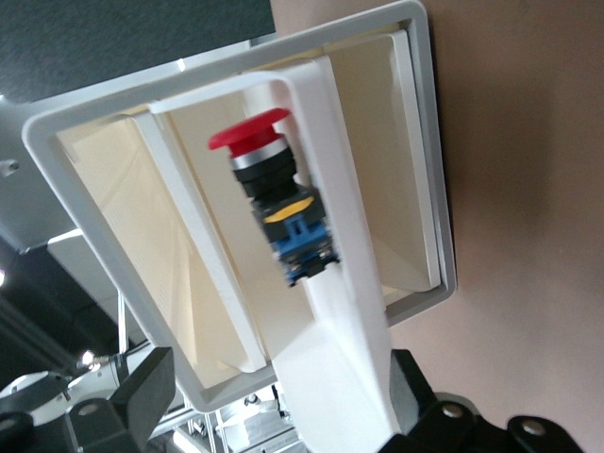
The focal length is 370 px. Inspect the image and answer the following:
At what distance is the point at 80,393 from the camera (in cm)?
61.2

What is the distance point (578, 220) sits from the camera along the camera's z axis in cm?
22.0

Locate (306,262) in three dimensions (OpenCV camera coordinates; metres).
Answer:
(0.001, 0.021, 0.234)

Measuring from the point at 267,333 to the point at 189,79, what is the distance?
24.0 cm

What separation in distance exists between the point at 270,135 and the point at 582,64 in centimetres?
16.6

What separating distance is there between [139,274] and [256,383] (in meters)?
0.154

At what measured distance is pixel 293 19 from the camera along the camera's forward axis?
559 millimetres

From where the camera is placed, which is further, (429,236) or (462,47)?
(429,236)

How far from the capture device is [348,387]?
33.0 centimetres

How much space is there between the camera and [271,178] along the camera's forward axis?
0.703ft

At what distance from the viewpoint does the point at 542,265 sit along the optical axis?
0.261m

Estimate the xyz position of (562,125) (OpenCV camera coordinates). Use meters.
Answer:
(0.148, -0.061, 0.208)

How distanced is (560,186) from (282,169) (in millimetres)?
171

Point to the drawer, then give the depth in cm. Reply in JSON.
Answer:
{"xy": [396, 170], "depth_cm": 36.4}

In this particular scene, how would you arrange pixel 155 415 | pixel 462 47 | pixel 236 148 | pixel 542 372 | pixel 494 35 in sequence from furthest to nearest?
1. pixel 542 372
2. pixel 462 47
3. pixel 494 35
4. pixel 236 148
5. pixel 155 415

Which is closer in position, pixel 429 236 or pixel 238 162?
pixel 238 162

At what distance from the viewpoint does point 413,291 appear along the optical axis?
1.296 feet

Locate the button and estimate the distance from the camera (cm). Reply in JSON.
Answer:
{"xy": [278, 212], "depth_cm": 21.6}

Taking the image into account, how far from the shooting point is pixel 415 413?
0.383 ft
